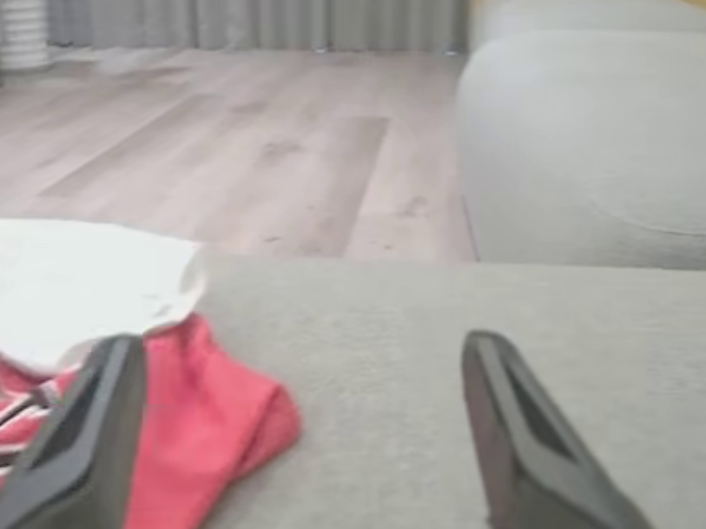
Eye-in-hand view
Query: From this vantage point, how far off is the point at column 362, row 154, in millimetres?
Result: 2060 millimetres
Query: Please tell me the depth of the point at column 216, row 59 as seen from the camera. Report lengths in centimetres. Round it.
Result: 349 centimetres
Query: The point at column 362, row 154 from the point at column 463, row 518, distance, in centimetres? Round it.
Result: 184 centimetres
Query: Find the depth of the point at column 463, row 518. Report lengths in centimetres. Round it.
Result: 25 centimetres
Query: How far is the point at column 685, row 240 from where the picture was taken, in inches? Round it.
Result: 25 inches
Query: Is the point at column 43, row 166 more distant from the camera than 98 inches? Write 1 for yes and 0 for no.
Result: 0
